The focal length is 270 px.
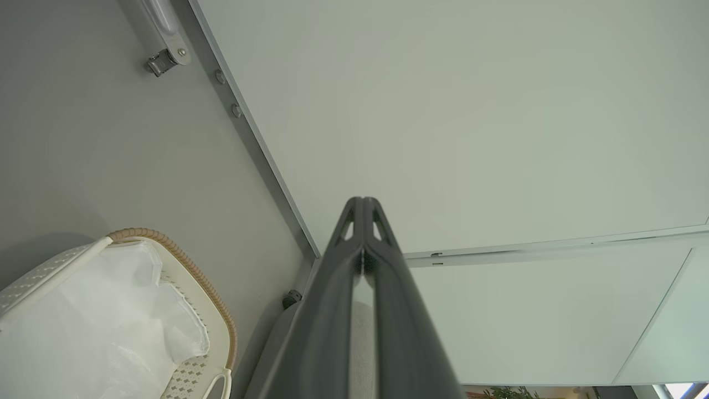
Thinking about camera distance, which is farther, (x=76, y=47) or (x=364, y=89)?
(x=364, y=89)

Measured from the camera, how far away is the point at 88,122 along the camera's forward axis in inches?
16.03

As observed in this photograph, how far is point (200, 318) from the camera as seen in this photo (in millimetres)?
438

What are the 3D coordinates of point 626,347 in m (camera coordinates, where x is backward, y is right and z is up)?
(-1.002, 1.075, -0.621)

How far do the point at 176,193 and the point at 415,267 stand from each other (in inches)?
28.91

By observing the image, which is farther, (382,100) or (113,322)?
(382,100)

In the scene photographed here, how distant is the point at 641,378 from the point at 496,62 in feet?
5.30

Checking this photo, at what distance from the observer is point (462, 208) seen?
2.474 feet

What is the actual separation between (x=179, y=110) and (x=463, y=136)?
63.8cm

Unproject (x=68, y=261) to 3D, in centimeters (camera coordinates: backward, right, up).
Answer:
(-24.2, -27.3, -6.7)

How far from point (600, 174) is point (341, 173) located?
626 mm

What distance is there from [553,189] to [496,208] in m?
0.14

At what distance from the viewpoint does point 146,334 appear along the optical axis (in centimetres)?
40.2

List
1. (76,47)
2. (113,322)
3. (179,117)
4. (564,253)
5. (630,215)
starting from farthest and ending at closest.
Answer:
(564,253)
(630,215)
(179,117)
(76,47)
(113,322)

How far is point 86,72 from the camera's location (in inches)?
16.11

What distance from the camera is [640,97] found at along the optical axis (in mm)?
509

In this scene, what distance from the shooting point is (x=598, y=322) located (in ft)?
3.09

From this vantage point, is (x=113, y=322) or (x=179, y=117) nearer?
(x=113, y=322)

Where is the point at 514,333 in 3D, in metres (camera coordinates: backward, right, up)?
(-1.055, 0.636, -0.569)

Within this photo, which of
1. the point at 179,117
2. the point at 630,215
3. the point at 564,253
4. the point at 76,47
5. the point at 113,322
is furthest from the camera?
the point at 564,253

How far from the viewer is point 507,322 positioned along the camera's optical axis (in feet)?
3.35

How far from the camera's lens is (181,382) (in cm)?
41.4

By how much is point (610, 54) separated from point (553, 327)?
0.97 metres
